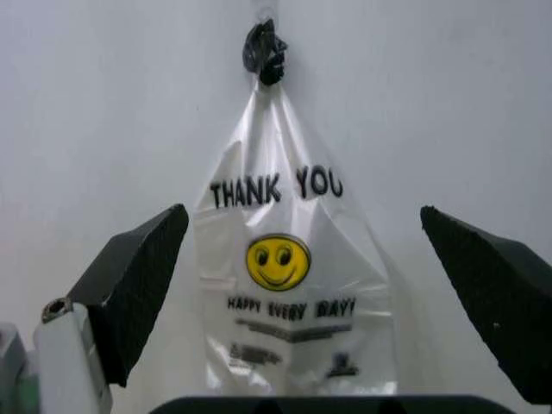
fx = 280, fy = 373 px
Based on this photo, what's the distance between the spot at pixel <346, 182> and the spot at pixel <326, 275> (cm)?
Looks like 11.2 cm.

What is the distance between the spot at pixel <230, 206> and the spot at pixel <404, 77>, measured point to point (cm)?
About 29.8 cm, straight-line.

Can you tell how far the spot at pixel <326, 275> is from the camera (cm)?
That's 39.6 cm.

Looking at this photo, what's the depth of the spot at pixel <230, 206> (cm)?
Looks like 46.1 cm.

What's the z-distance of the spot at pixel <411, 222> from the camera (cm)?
It's roughly 41.2 cm from the lens.

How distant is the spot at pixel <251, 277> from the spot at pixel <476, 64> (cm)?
I'd say 39.0 cm.

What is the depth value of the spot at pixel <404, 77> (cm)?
Around 39.7 cm.

